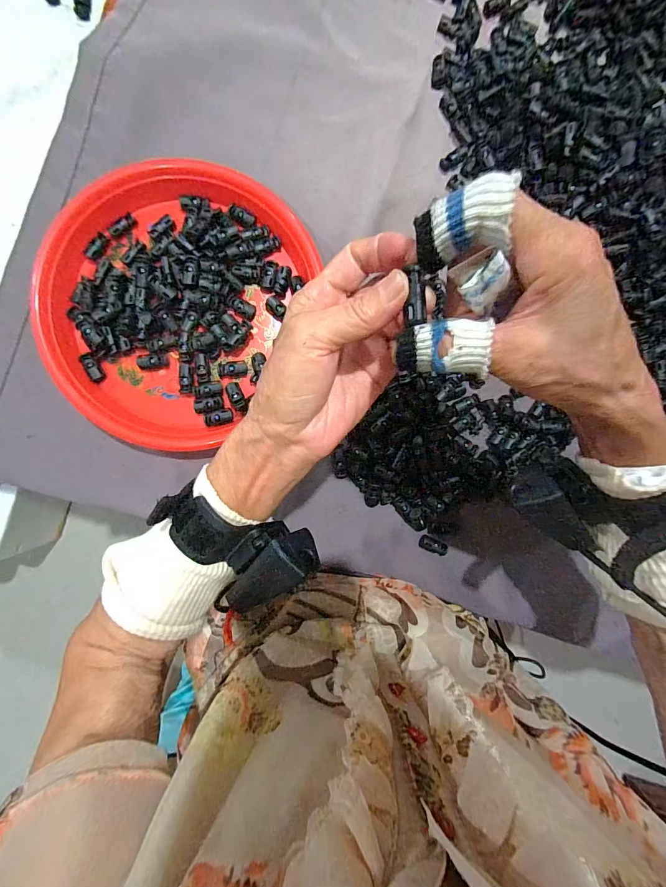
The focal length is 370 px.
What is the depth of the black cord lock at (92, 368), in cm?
35.1
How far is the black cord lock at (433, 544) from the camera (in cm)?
37.5
